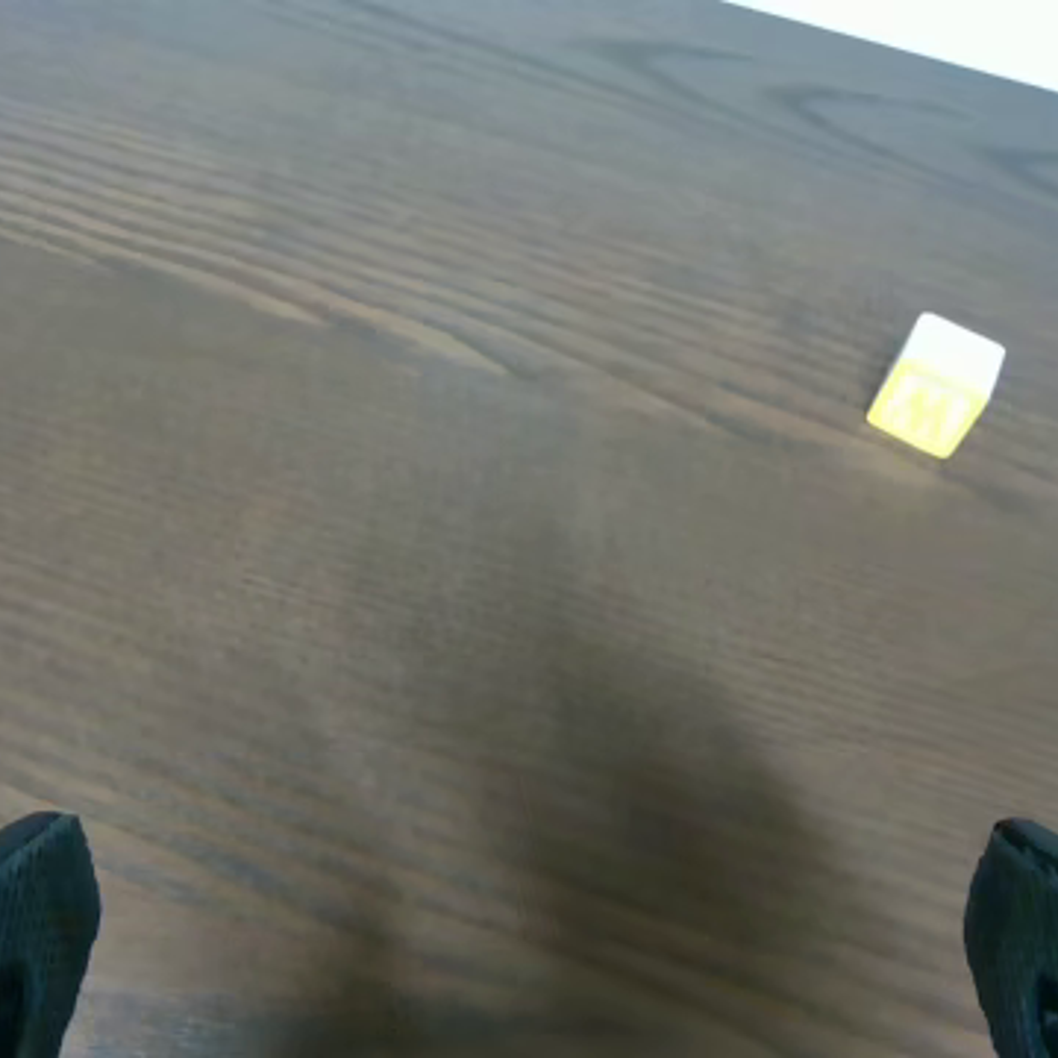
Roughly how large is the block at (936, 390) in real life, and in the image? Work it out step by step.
Physical size ~ 4.0 cm
Edge pixels: (911, 441), (966, 331)
Size in the image = sqrt((966 - 911)**2 + (441 - 331)**2) = 123 px
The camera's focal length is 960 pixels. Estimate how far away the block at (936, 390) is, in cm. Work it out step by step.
Depth = focal length * physical size / size in the image = 960 * 4.0 / 123 = 31.2 cm
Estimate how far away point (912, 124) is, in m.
0.475
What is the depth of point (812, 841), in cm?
22.8
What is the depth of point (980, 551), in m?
0.299
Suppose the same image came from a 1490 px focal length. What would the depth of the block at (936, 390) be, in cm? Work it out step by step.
Depth = focal length * physical size / size in the image = 1490 * 4.0 / 123 = 48.5 cm
